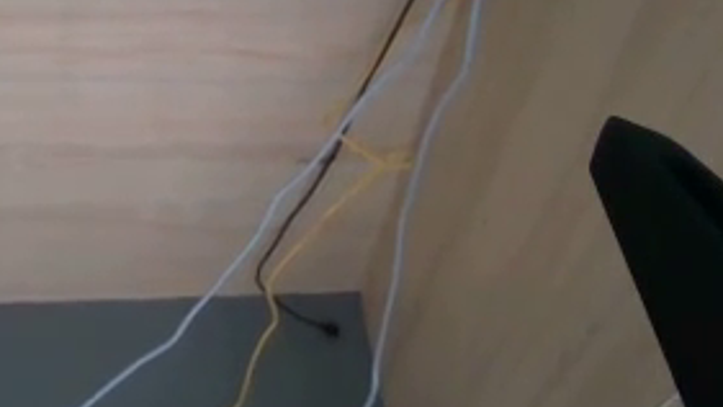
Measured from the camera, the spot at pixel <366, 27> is ninety-one centimetres away.
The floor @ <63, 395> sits one hundred eight centimetres from the camera.
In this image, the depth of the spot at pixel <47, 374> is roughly one hundred nine centimetres.
